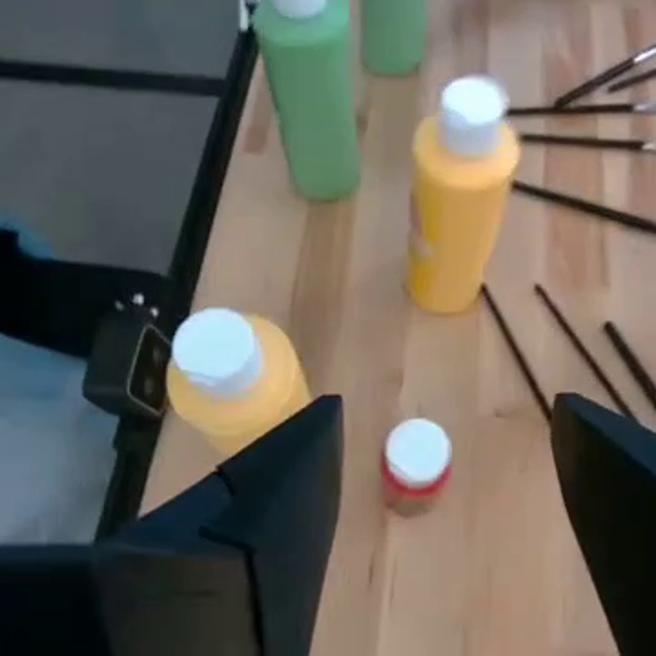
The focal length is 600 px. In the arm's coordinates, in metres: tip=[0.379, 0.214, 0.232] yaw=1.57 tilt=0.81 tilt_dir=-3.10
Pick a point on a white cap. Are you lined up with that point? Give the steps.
White cap: at (416, 463)
Where the gripper would land if lowered straight down: (444, 549)
Gap right in the image ≈ -0.012 m
Gap up in the image ≈ 0.026 m
Image right, in the arm's axes = (cos(yaw), sin(yaw)) = (cos(1.57), sin(1.57)) = (0.001, 1.000)
Image up, in the arm's axes = (-sin(yaw), cos(yaw)) = (-1.000, 0.001)
Move = gap right * image right + gap up * image up = -0.012 * (0.001, 1.000) + 0.026 * (-1.000, 0.001) = (-0.026, -0.012) m
Target = tip + move = (0.379, 0.214) + (-0.026, -0.012) = (0.353, 0.202) m
Length of the move = sqrt((-0.026)^2 + (-0.012)^2) = 0.029 m
Lined up (within 0.02 m)? 0.029 >= 0.02, so no
